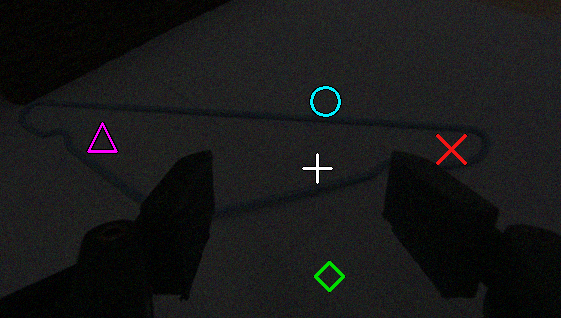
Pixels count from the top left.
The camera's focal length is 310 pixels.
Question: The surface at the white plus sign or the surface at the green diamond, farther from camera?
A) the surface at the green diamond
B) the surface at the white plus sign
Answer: B

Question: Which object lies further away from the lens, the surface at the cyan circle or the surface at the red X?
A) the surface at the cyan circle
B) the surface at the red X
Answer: A

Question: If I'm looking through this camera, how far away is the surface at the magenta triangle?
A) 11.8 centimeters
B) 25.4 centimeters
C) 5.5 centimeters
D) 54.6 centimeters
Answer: B

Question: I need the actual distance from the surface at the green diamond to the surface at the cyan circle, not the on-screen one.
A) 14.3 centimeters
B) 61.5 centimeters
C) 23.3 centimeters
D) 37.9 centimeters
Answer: A

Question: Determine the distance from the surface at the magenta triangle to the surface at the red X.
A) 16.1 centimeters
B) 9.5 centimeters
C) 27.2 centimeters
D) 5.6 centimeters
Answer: C

